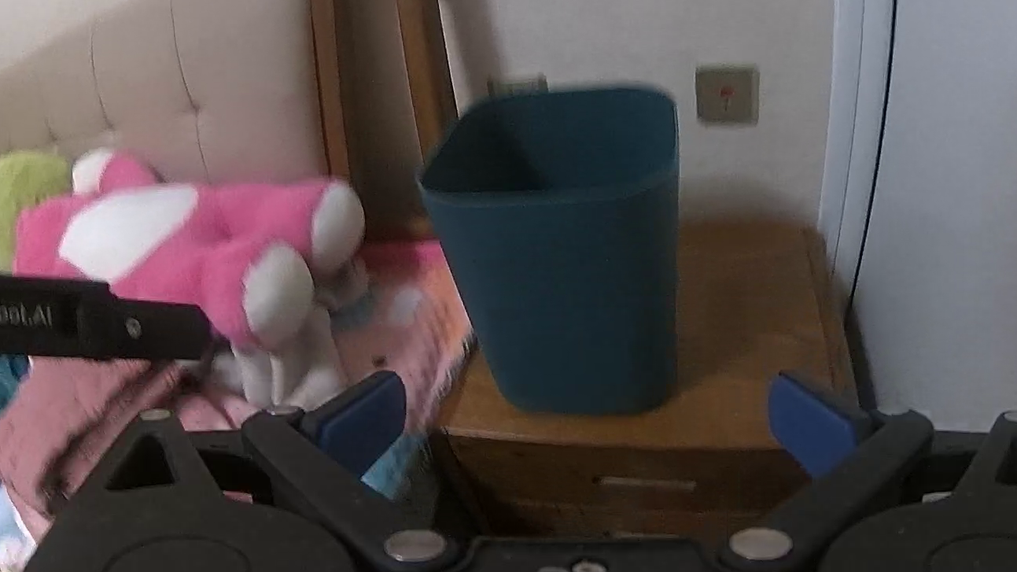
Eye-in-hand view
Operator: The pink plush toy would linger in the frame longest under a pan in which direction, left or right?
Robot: left
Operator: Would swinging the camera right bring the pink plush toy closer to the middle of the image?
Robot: no
